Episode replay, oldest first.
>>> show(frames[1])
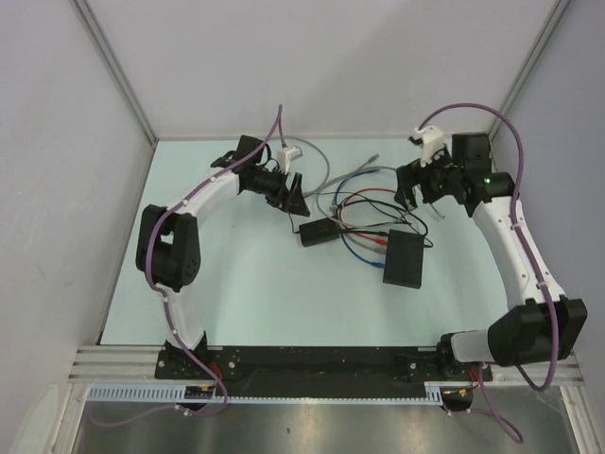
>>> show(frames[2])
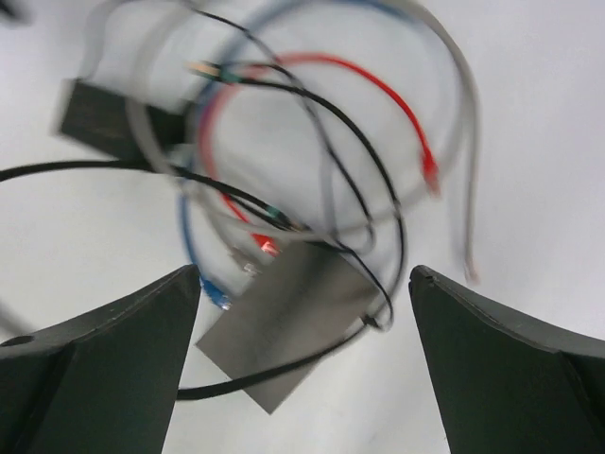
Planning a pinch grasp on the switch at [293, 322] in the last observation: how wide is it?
Around 91 mm, I'd say.
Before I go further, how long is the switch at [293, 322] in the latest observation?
About 157 mm.
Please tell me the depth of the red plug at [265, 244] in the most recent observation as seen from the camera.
It's roughly 363 mm from the lens.
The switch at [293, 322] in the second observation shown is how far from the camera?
Looks like 347 mm.
